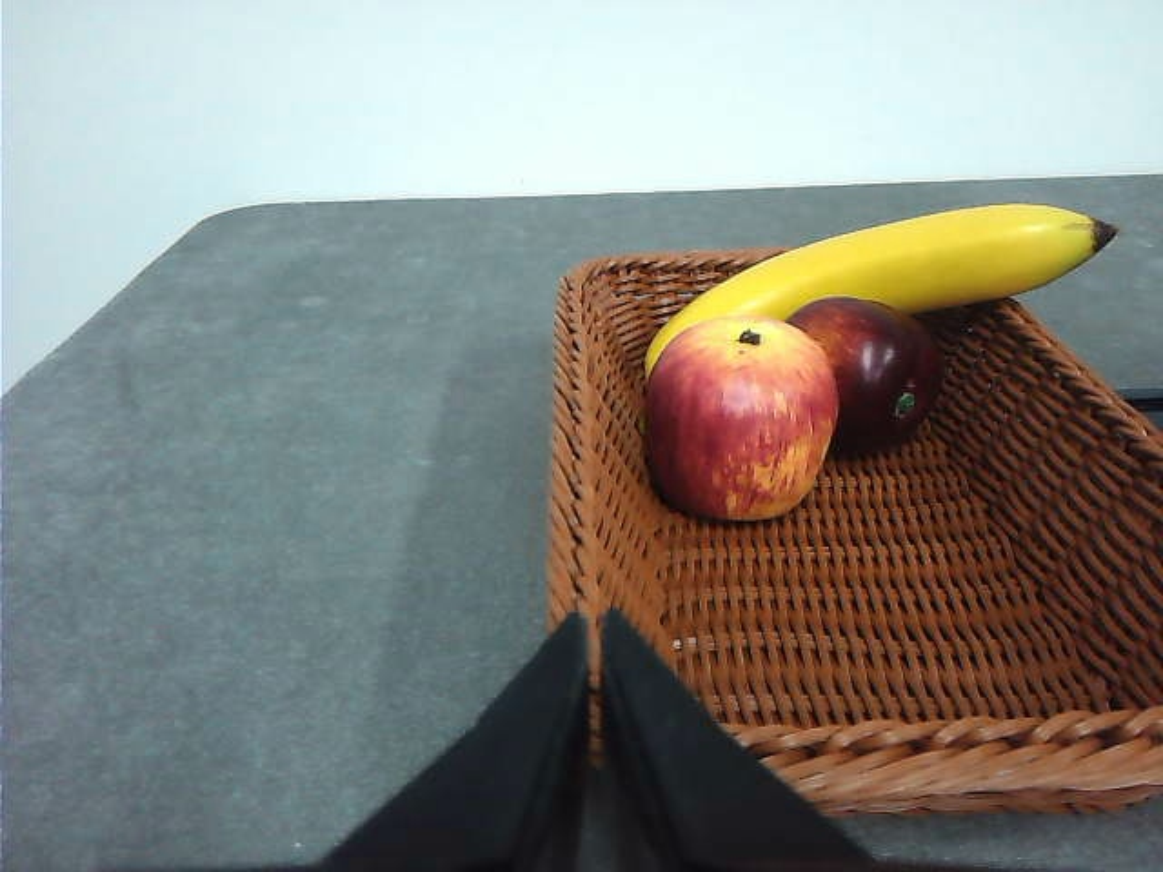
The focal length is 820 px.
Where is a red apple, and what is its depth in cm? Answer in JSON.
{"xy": [738, 420], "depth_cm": 27.8}
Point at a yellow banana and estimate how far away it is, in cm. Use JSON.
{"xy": [893, 266], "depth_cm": 34.9}
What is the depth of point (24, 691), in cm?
26.7
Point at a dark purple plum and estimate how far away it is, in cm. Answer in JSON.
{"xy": [876, 371], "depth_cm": 32.2}
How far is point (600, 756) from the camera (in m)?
0.178
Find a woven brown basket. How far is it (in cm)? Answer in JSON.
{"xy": [873, 600], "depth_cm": 28.4}
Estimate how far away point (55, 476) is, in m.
0.370
